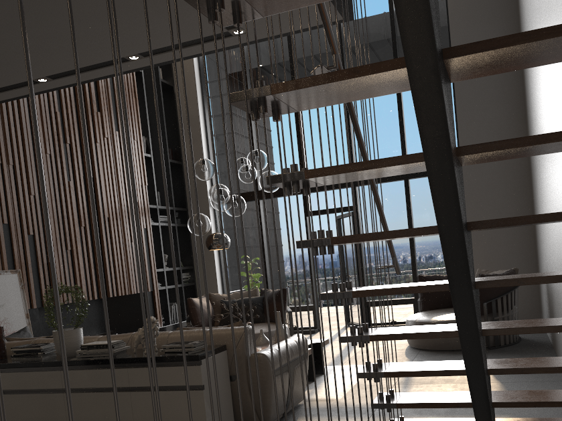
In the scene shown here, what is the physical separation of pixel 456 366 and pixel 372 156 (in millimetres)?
7159

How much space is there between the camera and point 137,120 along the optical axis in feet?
30.2

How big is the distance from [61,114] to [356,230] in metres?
5.75

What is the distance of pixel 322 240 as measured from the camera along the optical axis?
7.21 feet

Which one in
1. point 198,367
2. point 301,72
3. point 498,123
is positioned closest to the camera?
point 198,367

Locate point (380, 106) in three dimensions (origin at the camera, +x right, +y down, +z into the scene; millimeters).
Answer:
(1607, -1645, 9700)

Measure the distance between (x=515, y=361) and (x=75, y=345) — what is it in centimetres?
313

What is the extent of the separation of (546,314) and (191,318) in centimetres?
462

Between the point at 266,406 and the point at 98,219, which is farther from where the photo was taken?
the point at 98,219

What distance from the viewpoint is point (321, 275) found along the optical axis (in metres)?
27.9

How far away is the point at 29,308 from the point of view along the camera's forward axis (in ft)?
21.6

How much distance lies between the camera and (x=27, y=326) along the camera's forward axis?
6.14m

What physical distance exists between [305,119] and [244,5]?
27.9 feet

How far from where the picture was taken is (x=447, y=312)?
283 inches

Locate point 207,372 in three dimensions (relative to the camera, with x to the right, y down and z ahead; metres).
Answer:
(-0.18, 0.40, 1.41)

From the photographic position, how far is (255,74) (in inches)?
414

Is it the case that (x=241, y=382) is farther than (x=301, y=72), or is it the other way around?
(x=301, y=72)

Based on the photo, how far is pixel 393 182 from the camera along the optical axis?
376 inches

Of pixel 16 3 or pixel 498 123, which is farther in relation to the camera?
pixel 498 123

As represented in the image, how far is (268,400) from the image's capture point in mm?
4093

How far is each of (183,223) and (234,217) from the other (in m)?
9.04

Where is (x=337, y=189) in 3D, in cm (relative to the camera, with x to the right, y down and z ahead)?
(93, -34, 982)

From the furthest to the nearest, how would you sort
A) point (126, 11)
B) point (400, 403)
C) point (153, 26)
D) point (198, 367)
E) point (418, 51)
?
point (198, 367)
point (153, 26)
point (126, 11)
point (400, 403)
point (418, 51)
